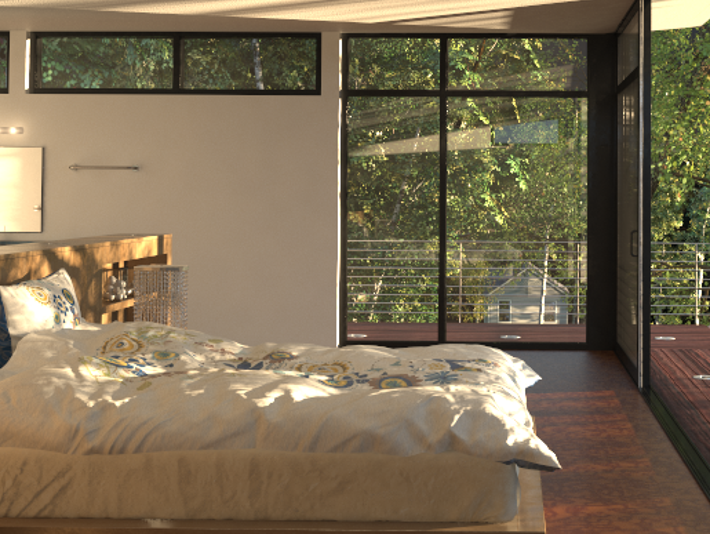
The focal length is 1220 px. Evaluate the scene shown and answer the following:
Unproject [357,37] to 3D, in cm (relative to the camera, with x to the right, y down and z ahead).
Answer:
(2, -181, 958)

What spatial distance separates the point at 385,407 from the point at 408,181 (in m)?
5.99

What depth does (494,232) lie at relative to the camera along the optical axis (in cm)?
954

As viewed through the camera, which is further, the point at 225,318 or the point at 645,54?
the point at 225,318

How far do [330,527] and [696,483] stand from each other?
2.17 m

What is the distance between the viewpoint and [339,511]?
3.66m

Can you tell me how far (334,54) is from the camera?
9503mm

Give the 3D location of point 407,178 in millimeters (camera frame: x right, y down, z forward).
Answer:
(412, -694, 9599)

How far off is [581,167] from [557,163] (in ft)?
0.61

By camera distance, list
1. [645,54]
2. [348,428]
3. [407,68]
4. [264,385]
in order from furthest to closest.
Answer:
[407,68] → [645,54] → [264,385] → [348,428]

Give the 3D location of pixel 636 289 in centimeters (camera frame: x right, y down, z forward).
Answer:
(181, 15, 776)

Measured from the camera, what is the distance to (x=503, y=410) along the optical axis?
12.8 ft

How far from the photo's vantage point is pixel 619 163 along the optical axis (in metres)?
8.93

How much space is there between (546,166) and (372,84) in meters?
1.51

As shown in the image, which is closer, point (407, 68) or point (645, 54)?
point (645, 54)

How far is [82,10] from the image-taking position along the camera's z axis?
574 cm

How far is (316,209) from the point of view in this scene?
31.5 ft

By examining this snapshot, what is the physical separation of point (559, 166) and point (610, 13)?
1604 millimetres

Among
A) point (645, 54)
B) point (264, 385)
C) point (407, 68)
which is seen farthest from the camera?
point (407, 68)

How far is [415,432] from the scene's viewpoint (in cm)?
366

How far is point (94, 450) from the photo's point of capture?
3742mm

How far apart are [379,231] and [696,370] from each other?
2.73 meters

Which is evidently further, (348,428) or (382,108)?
(382,108)
